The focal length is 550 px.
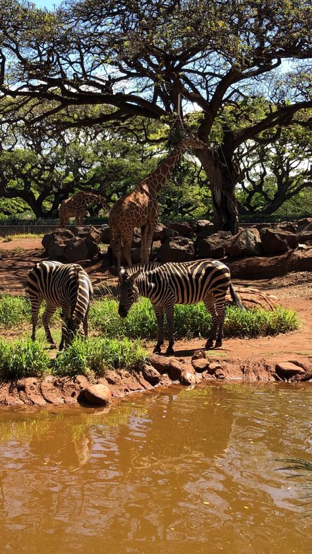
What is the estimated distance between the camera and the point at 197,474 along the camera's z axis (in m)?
4.78

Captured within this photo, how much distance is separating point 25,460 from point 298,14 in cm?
1394

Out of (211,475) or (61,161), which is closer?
(211,475)

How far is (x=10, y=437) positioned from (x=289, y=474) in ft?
9.32

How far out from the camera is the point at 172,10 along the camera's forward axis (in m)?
15.6

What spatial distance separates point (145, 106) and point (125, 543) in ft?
56.5

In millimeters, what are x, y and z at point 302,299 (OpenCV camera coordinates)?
(3445, 519, 13016)

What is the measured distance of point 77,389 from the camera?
23.2 ft

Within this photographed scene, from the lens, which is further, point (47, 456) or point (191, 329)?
point (191, 329)

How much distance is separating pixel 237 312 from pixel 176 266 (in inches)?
66.3

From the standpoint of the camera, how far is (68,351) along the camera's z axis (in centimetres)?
754

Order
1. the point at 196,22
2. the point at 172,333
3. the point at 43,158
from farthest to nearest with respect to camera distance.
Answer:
the point at 43,158, the point at 196,22, the point at 172,333

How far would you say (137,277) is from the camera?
8945 millimetres

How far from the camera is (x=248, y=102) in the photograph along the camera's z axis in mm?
20297

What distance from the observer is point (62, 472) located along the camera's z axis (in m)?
4.82

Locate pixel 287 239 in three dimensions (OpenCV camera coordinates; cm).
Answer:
(390, -111, 1645)

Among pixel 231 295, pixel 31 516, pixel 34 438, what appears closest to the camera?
pixel 31 516

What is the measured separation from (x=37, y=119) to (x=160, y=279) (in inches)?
441

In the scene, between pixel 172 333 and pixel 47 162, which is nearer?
pixel 172 333

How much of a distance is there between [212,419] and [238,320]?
13.7 ft

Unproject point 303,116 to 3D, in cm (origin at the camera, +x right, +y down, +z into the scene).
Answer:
(579, -631, 2178)

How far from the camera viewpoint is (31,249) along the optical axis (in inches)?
874

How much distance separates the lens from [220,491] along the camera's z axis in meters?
4.42
